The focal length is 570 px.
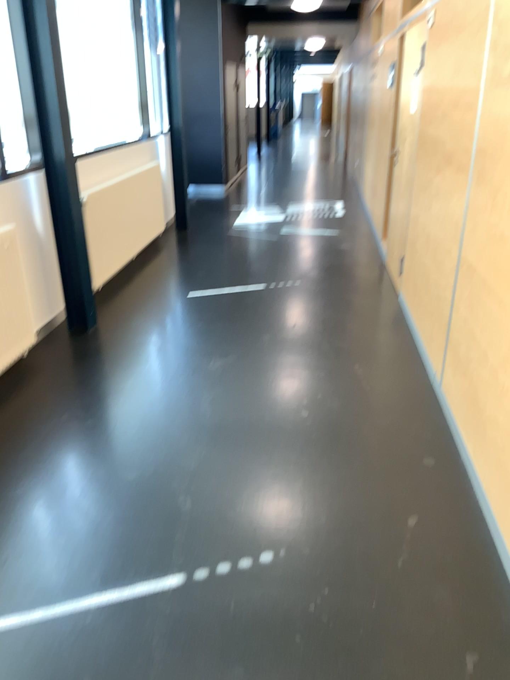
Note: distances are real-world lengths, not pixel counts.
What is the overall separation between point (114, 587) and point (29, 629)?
28 cm

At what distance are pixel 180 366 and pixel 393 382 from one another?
4.19 ft

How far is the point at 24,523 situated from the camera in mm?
2219

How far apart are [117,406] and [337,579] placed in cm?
156

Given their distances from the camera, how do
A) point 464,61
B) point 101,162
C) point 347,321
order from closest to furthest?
point 464,61
point 347,321
point 101,162

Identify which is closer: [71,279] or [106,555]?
[106,555]

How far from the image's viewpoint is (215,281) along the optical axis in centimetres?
499

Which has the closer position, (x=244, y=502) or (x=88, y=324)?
(x=244, y=502)

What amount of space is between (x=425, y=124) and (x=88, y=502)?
9.99 ft

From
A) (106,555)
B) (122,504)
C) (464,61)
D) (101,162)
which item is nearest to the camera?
(106,555)

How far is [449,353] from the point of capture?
2.81 m

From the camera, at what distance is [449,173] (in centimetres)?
295

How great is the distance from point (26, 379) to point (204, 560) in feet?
6.03

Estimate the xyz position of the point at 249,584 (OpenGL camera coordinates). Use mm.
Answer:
(-14, -860, -1934)

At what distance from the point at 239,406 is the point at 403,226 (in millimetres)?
2164

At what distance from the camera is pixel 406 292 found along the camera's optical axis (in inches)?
164

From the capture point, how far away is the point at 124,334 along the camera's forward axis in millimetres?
3957

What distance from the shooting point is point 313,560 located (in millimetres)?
2031

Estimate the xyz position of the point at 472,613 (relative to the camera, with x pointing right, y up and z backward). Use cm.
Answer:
(71, -91, -183)

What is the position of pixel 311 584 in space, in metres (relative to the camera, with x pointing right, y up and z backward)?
(0.19, -0.86, -1.93)

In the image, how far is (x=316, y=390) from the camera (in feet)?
10.5

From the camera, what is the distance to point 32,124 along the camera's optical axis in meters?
3.51

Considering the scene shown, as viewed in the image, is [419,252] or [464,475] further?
[419,252]
